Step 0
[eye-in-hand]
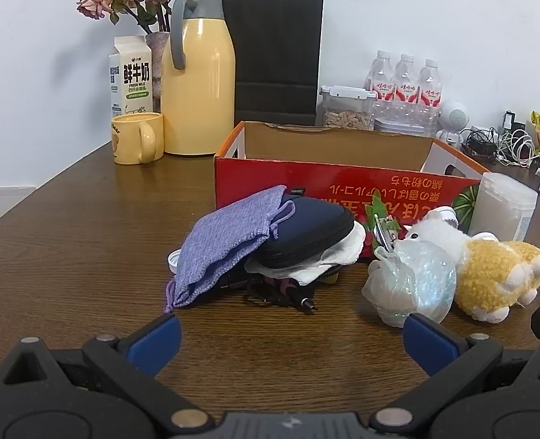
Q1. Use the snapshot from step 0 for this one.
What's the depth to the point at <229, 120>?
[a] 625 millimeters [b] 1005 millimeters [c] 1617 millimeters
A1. a

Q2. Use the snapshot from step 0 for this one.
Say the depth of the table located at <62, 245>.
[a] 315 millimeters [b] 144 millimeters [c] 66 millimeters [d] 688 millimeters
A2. a

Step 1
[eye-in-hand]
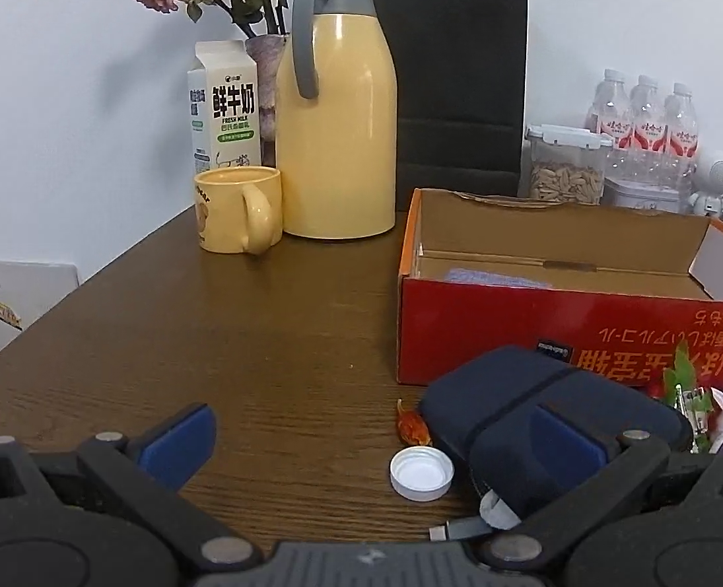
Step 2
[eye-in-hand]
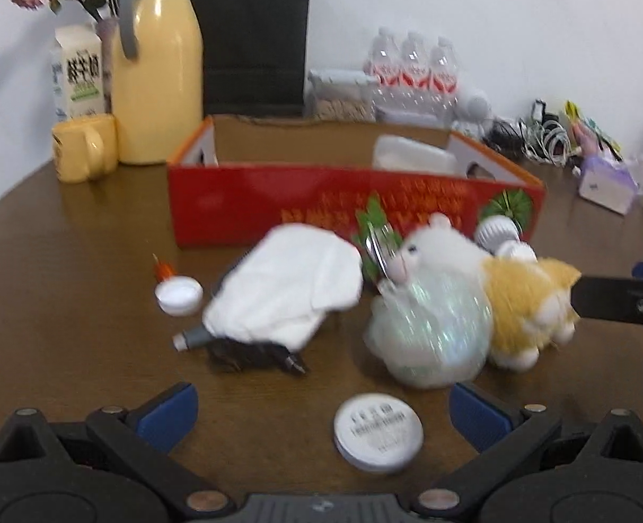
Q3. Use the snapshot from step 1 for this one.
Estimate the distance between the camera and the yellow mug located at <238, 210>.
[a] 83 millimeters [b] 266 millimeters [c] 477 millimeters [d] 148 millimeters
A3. c

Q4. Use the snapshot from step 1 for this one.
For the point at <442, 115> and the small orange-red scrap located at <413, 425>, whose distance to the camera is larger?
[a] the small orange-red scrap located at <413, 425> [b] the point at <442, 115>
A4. b

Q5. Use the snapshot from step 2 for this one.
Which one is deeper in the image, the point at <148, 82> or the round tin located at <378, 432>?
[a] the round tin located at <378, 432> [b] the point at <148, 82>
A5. b

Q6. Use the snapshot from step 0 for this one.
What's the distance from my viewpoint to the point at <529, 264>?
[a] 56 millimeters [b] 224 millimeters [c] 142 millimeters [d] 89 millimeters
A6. b

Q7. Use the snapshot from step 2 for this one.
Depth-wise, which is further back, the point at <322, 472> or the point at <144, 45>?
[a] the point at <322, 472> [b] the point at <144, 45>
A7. b

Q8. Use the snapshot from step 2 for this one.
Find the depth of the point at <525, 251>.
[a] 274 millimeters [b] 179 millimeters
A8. a

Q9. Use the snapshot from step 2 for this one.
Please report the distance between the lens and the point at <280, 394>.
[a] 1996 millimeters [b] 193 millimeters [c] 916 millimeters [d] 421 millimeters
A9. b

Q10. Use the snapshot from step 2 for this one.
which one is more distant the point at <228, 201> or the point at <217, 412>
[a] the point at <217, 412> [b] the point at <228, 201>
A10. b

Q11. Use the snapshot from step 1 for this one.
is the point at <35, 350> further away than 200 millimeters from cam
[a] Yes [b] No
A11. a

